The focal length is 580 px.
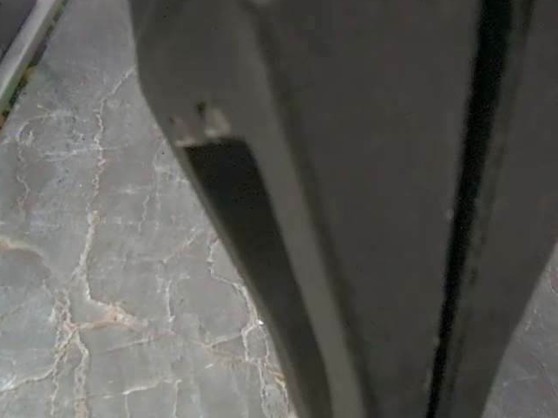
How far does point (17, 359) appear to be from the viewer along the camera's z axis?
272 mm

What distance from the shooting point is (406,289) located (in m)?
0.060

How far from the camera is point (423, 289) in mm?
61

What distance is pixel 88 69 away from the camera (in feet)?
1.427

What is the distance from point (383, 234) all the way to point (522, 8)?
0.079 ft

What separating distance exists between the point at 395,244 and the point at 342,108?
1.5cm

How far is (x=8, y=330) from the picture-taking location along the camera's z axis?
282mm

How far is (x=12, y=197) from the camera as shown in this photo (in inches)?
13.41

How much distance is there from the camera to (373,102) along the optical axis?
51 mm

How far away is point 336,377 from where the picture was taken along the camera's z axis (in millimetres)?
70

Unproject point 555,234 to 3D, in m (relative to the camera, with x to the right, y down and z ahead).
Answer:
(0.033, 0.003, 0.064)

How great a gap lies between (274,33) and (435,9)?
0.014 metres

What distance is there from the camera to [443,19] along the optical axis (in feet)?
0.163

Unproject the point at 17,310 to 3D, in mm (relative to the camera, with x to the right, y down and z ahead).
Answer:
(-111, 44, 290)

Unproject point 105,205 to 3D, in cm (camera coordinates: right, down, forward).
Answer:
(-8.8, -0.1, 34.4)
